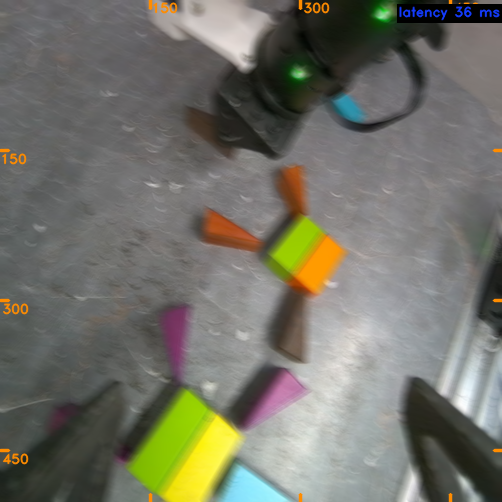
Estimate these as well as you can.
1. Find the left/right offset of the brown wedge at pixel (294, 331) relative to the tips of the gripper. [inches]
right: 1.1
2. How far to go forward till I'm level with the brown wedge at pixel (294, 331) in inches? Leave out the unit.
5.2
